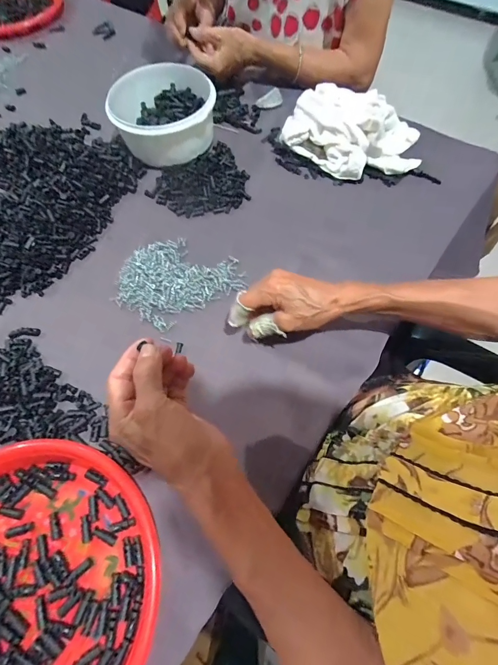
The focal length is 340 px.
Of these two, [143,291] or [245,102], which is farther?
[245,102]

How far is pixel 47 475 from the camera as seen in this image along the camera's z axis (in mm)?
355

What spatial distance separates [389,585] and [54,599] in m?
0.293

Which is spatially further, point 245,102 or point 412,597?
point 245,102

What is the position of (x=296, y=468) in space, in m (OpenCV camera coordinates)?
(0.050, 0.142, 0.352)

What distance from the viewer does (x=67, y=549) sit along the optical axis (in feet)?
1.069

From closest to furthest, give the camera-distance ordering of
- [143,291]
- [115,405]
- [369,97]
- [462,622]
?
[462,622] < [115,405] < [143,291] < [369,97]

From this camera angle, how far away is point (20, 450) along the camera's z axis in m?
0.348

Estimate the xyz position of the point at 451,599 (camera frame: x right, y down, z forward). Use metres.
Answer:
(0.109, 0.143, 0.181)

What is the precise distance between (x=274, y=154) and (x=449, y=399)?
0.452 meters

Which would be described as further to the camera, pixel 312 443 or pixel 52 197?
pixel 52 197

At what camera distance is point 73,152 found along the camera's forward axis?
0.519m

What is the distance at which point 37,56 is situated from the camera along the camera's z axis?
708 millimetres

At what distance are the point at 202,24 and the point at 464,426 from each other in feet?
2.433

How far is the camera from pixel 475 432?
0.248 metres

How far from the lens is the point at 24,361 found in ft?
1.345

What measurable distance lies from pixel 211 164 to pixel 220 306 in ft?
0.823

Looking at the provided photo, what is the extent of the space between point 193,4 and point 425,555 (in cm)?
80.7

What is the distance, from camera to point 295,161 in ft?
1.776

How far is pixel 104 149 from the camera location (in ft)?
1.758

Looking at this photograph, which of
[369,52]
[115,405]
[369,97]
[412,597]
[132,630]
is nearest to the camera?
[412,597]

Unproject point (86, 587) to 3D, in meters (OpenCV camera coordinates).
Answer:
(-0.150, 0.236, 0.311)

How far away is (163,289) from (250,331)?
0.141m
